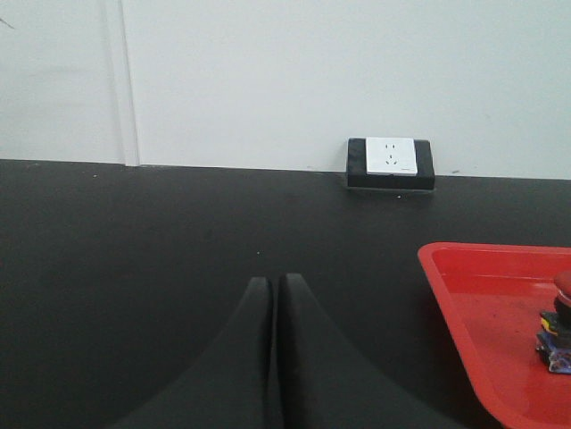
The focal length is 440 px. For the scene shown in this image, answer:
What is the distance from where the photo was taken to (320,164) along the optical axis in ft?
2.847

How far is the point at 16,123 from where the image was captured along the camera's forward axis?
910mm

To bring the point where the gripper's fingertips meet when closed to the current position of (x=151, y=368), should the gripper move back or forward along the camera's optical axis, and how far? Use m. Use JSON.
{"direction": "forward", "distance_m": 0.245}

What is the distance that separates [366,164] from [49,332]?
0.554m

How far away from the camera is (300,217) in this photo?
25.79 inches

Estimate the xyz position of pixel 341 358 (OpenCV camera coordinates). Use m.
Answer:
(0.011, 0.029, 0.078)

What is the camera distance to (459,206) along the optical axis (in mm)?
699

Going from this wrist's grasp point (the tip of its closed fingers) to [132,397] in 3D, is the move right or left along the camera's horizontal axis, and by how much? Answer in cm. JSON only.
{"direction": "left", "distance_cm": 11.0}

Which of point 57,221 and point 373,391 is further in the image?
point 57,221

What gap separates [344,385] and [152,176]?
81.5cm

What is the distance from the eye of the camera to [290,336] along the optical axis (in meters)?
0.093

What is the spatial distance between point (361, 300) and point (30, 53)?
0.785 metres

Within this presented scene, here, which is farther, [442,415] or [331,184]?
[331,184]

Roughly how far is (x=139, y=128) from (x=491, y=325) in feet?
2.353

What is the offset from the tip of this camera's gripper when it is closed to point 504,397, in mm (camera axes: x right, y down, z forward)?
(169, 120, 210)

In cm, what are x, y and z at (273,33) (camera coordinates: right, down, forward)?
(-0.6, -28.9, 79.0)

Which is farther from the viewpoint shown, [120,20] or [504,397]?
[120,20]

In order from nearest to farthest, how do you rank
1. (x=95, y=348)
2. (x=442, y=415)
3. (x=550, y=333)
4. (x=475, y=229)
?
(x=442, y=415) → (x=550, y=333) → (x=95, y=348) → (x=475, y=229)

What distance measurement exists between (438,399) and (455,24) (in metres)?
0.637

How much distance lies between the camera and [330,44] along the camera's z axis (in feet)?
2.580

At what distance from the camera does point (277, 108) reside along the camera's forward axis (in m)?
0.839

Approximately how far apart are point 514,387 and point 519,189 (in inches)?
20.42

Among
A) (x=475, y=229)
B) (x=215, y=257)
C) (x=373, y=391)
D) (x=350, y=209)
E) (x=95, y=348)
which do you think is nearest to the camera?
(x=373, y=391)

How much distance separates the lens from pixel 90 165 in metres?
0.904

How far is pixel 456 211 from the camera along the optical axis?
2.226 feet

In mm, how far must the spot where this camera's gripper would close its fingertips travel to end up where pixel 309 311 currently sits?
25

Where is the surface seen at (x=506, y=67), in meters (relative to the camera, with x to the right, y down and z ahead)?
(0.395, -0.221, 0.766)
